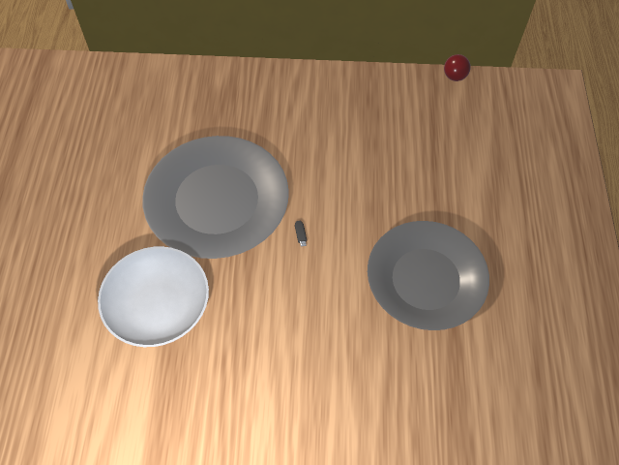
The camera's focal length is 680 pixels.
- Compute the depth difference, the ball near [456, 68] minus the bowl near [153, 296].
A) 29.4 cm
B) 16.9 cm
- B
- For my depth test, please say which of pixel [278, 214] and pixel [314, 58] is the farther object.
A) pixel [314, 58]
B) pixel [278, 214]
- A
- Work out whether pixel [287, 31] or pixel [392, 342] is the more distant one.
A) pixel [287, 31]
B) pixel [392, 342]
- A
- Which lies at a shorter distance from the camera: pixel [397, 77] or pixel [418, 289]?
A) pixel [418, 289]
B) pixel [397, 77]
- A
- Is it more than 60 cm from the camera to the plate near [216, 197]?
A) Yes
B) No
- A
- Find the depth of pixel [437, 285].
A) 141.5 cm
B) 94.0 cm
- B
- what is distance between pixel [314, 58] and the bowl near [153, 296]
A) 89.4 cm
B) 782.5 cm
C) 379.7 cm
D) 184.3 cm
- A
